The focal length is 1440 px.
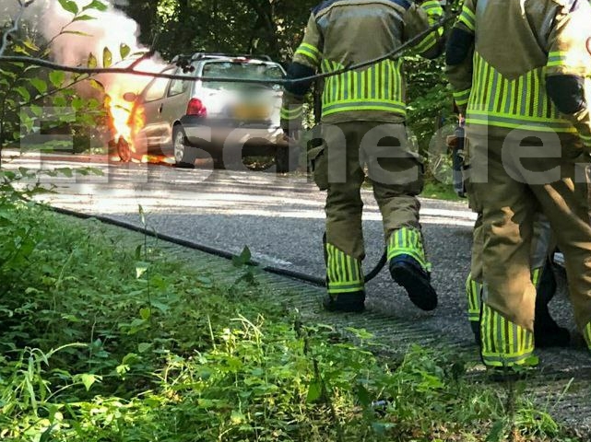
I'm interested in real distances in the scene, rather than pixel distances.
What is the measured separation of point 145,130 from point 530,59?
17.3 m

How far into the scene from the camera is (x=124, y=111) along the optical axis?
608 cm

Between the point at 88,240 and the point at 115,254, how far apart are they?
42 centimetres

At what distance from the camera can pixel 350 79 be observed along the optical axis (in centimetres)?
762

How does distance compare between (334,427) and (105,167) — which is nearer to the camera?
(334,427)

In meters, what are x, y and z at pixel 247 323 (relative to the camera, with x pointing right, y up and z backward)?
(-0.20, -0.43, -6.01)

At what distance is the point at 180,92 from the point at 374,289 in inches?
516

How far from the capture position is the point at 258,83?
9.69 feet

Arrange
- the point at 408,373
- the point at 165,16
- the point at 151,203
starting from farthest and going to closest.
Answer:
the point at 165,16 > the point at 151,203 > the point at 408,373

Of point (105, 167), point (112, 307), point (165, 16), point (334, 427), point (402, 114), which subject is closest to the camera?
point (334, 427)

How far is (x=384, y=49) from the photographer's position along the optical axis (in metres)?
7.53

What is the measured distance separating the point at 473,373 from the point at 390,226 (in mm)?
1640

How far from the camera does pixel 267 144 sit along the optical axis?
21.8 metres

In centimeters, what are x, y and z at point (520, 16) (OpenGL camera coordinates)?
(91, 83, -587)

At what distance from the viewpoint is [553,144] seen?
19.5 feet

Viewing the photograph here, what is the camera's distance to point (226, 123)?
2123 centimetres

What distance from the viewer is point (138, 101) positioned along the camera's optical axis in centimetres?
476

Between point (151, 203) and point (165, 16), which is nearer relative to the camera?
point (151, 203)

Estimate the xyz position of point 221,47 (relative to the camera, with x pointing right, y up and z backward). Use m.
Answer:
(-1.39, 3.28, -27.12)

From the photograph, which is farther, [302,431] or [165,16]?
[165,16]

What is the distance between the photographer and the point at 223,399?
491cm

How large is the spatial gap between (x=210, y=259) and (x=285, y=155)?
12898 millimetres

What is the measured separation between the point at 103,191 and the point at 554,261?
26.2 ft
